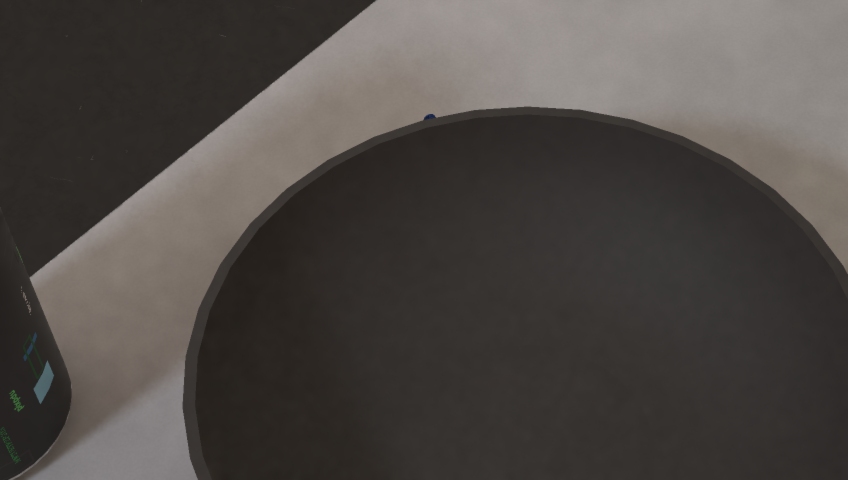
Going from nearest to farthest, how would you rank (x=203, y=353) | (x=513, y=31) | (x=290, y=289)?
(x=203, y=353)
(x=290, y=289)
(x=513, y=31)

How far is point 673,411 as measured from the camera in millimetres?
403

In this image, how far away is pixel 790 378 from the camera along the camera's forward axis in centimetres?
38.9

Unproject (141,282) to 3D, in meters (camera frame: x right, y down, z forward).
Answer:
(-0.083, 0.012, 0.445)

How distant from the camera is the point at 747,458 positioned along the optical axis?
0.386m

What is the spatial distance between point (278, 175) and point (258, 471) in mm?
120

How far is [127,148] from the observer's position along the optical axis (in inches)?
57.95

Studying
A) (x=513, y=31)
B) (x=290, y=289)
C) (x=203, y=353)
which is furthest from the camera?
(x=513, y=31)

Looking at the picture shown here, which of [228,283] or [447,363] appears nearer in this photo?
[228,283]

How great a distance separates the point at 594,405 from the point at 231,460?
100 mm

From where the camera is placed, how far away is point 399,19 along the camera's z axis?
0.509 metres

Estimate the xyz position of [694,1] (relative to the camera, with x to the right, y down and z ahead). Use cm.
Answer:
(9.1, -8.0, 50.8)

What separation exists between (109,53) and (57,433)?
1196 mm

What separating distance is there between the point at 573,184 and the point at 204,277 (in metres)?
0.111

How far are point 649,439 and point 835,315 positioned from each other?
59 millimetres

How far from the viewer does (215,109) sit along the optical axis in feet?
4.919

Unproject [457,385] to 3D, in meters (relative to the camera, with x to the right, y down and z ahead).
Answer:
(0.009, 0.040, 0.412)

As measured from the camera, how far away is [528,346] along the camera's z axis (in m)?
0.419

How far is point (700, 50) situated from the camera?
494 millimetres

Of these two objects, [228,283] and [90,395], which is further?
[90,395]

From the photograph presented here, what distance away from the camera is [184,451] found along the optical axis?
408mm

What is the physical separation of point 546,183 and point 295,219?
7.3 cm

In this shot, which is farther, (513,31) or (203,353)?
(513,31)
